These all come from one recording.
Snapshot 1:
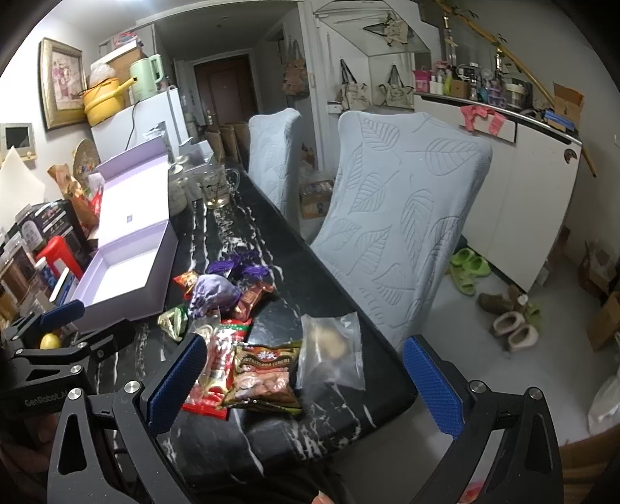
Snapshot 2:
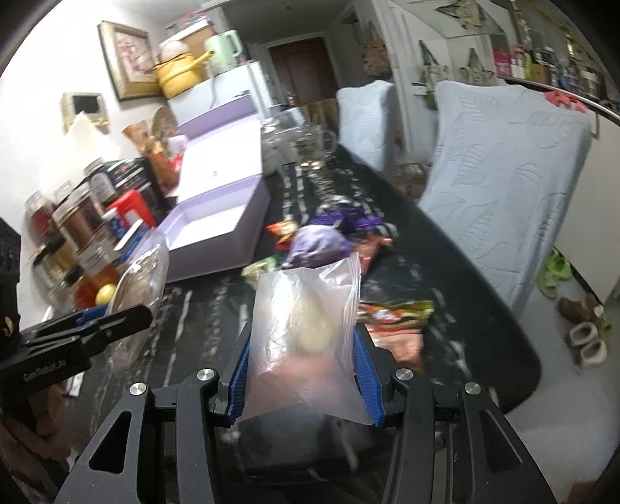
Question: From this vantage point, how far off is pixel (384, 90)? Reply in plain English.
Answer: Pixel (384, 90) is at a depth of 0.536 metres.

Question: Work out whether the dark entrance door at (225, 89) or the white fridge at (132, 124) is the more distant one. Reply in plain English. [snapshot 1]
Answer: Of the dark entrance door at (225, 89) and the white fridge at (132, 124), the one with the larger depth is the dark entrance door.

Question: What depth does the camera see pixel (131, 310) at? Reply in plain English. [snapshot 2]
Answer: From the lens, pixel (131, 310) is about 0.132 metres away.

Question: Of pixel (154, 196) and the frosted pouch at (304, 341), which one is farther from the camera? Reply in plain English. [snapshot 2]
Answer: Measured from the camera, the farther of the frosted pouch at (304, 341) and pixel (154, 196) is pixel (154, 196).

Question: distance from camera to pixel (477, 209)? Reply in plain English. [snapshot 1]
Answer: Measured from the camera, pixel (477, 209) is 1.165 metres away.

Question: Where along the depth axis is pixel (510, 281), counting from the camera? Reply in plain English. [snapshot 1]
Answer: The distance from the camera to pixel (510, 281) is 1.110 metres.

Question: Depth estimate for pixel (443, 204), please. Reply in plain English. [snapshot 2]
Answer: Looking through the camera, pixel (443, 204) is about 0.516 metres away.

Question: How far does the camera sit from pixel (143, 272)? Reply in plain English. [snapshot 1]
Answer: Pixel (143, 272) sits 0.416 metres from the camera.

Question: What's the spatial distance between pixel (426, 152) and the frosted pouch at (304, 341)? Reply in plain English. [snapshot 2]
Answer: The real-world distance between pixel (426, 152) and the frosted pouch at (304, 341) is approximately 2.312 metres.

